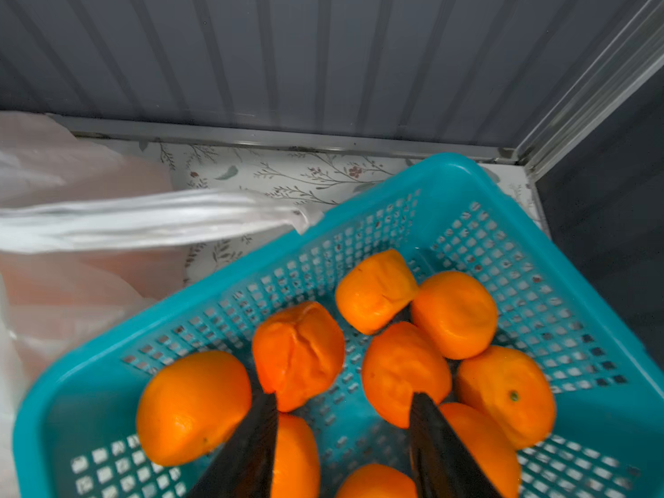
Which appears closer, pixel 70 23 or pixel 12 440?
pixel 12 440

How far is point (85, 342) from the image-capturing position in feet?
0.616

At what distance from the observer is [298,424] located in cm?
22.4

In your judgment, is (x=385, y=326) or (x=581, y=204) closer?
(x=385, y=326)

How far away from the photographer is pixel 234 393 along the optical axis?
219mm

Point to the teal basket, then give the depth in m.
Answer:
(545, 291), 0.235 m

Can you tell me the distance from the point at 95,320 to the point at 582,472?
0.345 metres

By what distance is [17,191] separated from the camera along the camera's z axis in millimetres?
171

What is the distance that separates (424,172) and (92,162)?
24.5 cm

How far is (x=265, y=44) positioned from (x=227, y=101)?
0.290 feet

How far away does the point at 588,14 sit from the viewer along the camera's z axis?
0.264 m

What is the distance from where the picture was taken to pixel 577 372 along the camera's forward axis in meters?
0.240

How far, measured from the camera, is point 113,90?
0.351 meters

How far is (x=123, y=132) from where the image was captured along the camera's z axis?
14.54 inches

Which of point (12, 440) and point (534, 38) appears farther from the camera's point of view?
point (534, 38)

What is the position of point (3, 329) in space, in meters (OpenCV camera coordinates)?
(-0.152, 0.035, 0.149)

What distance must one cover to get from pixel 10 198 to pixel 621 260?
499 mm

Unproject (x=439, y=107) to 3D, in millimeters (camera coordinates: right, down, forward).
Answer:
(134, -164, 360)
